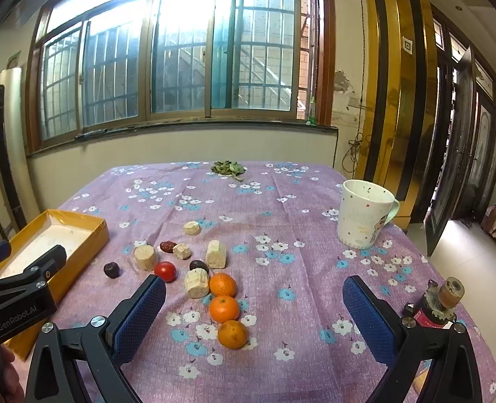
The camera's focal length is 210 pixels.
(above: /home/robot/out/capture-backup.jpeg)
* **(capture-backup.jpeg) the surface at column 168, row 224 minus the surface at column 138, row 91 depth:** -87.0 centimetres.
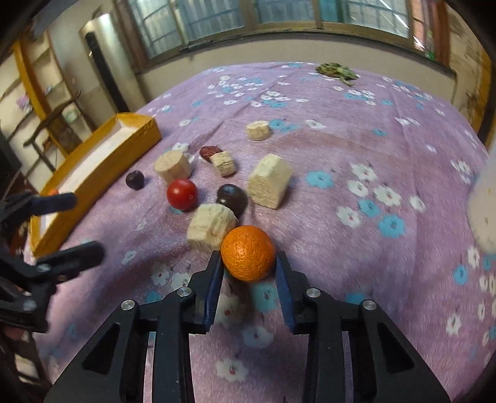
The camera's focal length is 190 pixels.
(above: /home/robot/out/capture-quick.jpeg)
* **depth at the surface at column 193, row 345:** 10.0 centimetres.
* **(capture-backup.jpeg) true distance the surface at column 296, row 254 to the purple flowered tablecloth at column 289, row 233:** 6.0 centimetres.
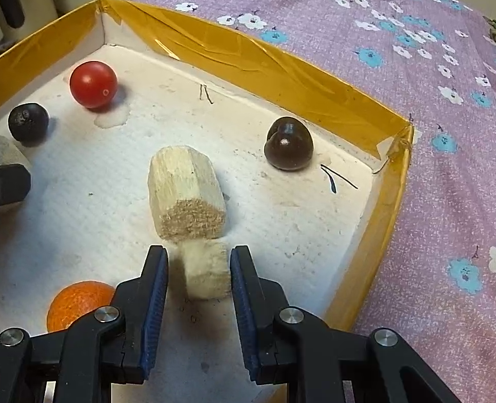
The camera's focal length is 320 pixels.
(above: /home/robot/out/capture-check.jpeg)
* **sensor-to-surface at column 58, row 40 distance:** 16.7 centimetres.
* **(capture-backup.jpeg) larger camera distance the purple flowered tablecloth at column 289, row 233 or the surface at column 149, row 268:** The purple flowered tablecloth at column 289, row 233.
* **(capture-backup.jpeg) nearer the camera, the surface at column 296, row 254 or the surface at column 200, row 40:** The surface at column 296, row 254.
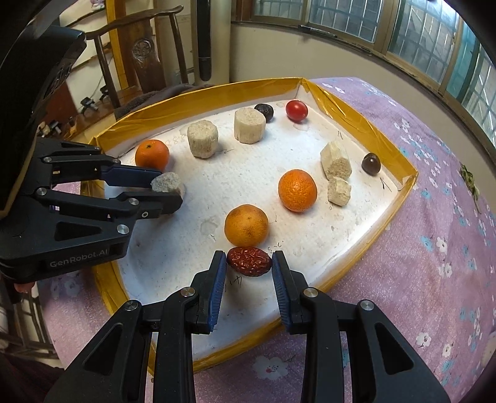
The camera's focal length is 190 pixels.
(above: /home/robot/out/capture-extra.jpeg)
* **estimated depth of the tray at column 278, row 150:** 20.2 centimetres.
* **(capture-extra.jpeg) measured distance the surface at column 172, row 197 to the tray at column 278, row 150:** 12.6 centimetres.
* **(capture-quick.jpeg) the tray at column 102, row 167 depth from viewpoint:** 21.7 centimetres.
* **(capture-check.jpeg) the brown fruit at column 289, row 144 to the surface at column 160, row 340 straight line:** 10.7 centimetres.
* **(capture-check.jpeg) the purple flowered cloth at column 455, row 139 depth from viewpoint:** 19.3 centimetres.
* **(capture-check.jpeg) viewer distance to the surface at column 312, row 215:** 15.4 centimetres.
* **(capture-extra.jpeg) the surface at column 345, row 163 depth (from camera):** 16.6 centimetres.
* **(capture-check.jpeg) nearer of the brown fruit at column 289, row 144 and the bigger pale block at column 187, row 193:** The bigger pale block.
